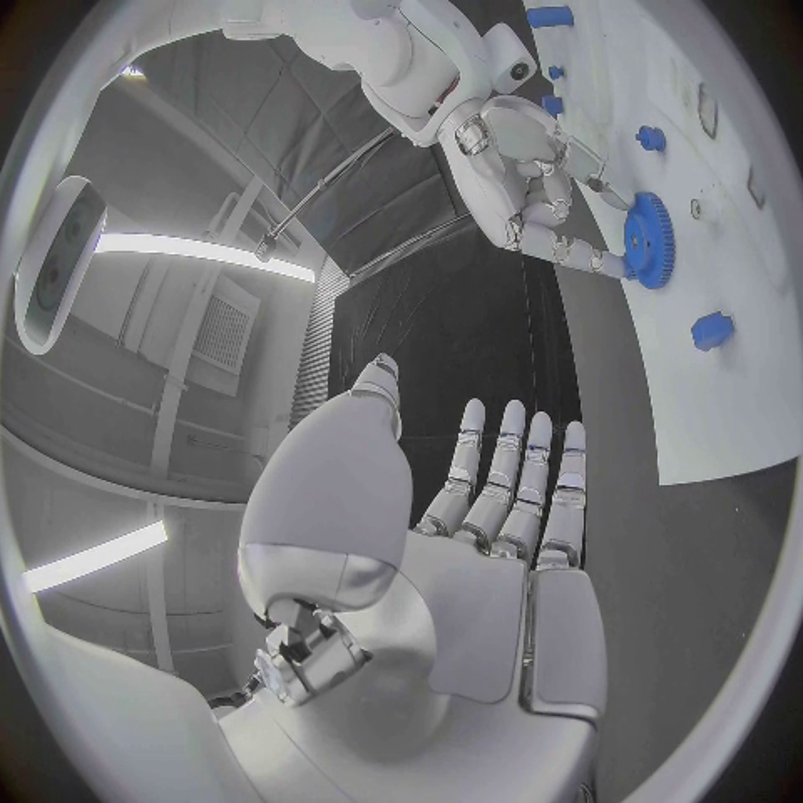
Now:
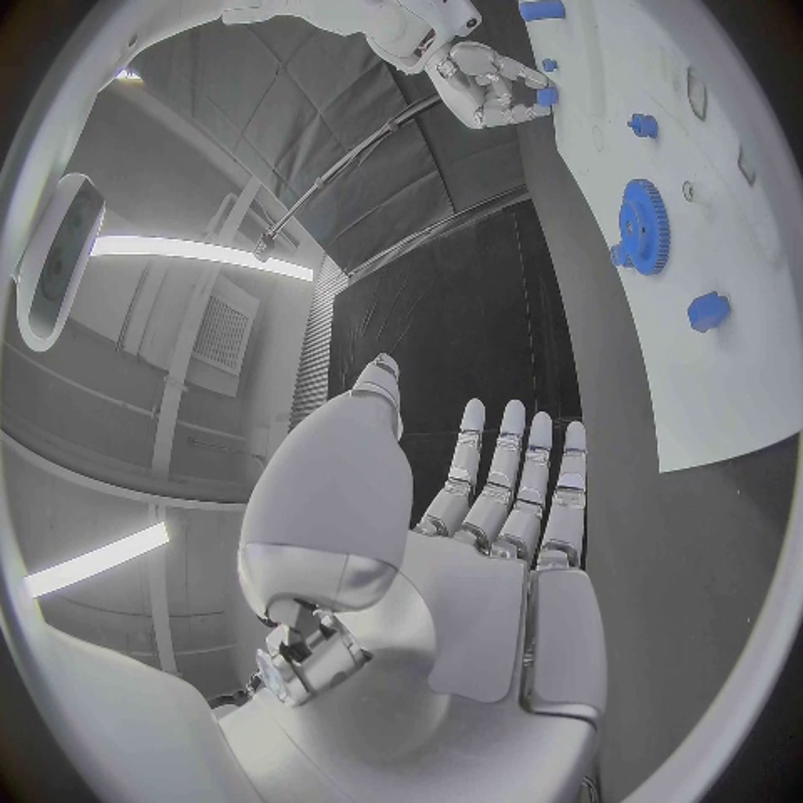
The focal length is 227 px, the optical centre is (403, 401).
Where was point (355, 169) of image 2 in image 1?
[357, 171]
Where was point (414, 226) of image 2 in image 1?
[415, 229]
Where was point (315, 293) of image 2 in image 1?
[315, 294]
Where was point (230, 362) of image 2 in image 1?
[230, 361]
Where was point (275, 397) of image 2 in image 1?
[275, 397]
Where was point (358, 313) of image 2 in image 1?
[359, 315]
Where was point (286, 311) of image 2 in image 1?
[287, 312]
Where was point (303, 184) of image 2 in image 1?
[305, 185]
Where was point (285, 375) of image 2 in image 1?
[285, 375]
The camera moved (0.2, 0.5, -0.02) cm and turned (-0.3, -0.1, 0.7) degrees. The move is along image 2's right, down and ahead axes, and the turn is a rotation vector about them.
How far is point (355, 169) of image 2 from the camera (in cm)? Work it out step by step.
Match in image 1: (357, 171)
Lens distortion: too large to triangulate
Depth ≈ 90.6 cm
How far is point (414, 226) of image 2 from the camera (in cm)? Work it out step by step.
Match in image 1: (415, 229)
Lens distortion: too large to triangulate
Depth ≈ 115.8 cm
